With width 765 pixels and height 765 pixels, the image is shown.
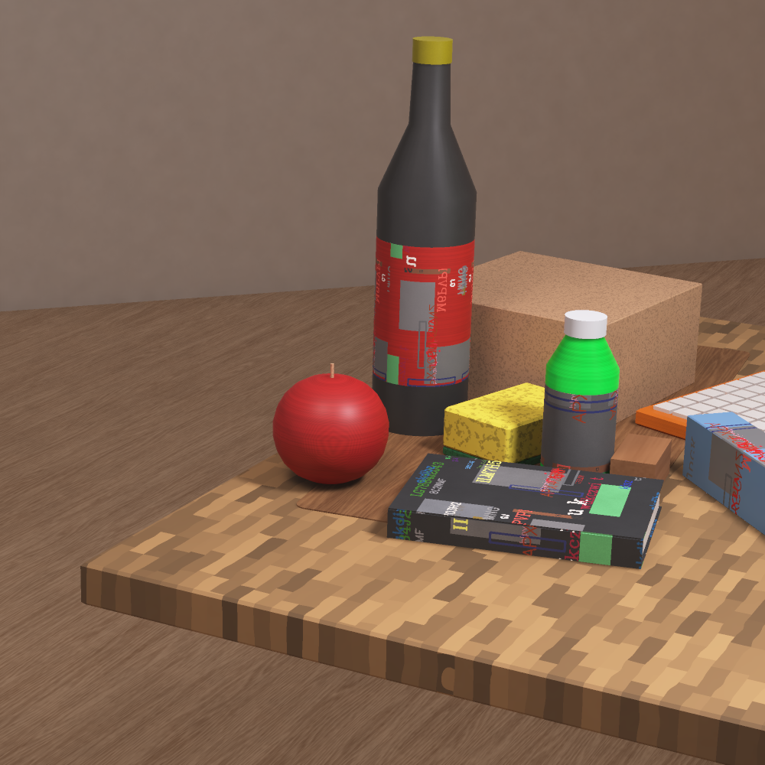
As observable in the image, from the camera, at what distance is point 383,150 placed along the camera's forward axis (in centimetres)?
499.3

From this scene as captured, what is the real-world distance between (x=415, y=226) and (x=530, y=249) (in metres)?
3.84

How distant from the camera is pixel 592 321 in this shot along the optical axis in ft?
4.38

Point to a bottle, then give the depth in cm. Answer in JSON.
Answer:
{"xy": [424, 258], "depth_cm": 143.4}

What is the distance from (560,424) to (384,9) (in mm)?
3666

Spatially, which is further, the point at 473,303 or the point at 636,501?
the point at 473,303

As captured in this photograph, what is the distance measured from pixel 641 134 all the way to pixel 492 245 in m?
0.53

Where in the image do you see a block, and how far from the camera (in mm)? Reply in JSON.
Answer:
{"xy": [642, 457], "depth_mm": 1364}

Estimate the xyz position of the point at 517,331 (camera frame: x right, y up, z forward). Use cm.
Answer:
(10.7, 4.0, 150.5)

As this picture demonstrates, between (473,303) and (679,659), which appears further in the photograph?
(473,303)

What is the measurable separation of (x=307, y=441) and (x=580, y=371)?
7.78 inches

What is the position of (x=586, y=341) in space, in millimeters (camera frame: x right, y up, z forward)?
(144, 29, 1342)

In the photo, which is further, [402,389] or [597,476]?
[402,389]

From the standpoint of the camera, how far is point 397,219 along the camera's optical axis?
1433 millimetres

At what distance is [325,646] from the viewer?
45.24 inches

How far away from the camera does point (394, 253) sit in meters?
1.44

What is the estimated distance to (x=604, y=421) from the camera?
135.1 centimetres

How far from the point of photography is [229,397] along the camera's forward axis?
4.12m

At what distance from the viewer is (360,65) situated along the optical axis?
192.96 inches
